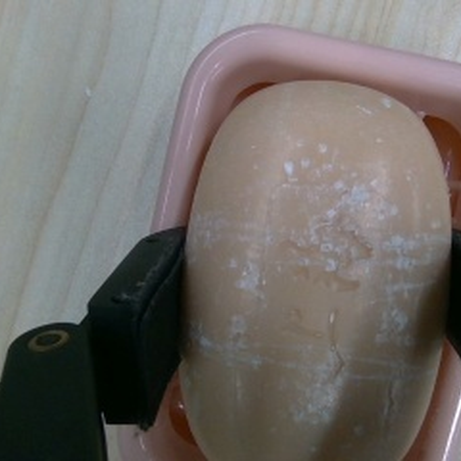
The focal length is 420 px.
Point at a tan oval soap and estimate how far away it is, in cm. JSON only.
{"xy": [317, 235], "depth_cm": 7.3}
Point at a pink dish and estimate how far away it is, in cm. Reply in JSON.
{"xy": [262, 54], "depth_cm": 10.1}
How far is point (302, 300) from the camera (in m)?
0.07
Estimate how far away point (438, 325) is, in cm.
8.0
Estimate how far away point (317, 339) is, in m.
0.07
